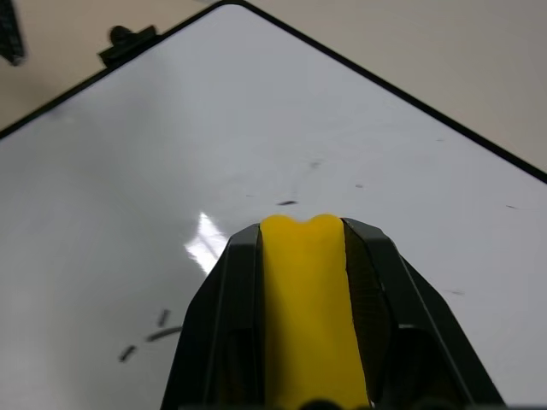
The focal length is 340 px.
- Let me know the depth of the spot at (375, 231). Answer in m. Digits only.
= 0.087
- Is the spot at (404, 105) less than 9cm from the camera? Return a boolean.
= False
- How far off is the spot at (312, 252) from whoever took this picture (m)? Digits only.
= 0.093
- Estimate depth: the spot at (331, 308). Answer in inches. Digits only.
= 3.4
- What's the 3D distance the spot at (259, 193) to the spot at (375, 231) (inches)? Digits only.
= 2.4
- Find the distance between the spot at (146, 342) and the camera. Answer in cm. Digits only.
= 11.2
